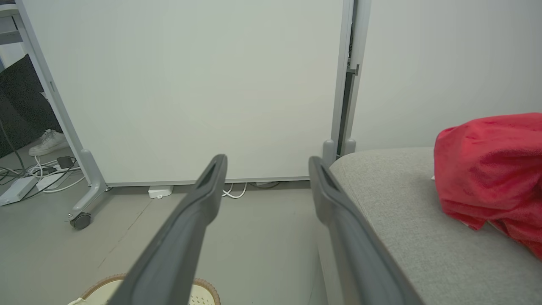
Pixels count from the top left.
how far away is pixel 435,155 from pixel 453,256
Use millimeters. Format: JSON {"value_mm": 129}
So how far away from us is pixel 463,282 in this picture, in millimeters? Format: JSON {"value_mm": 196}
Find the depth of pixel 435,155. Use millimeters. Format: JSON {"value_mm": 280}
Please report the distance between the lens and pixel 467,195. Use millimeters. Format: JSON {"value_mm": 223}
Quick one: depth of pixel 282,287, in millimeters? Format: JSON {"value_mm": 546}
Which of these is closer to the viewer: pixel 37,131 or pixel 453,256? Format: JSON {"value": "pixel 453,256"}
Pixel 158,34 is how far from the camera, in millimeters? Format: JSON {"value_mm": 612}
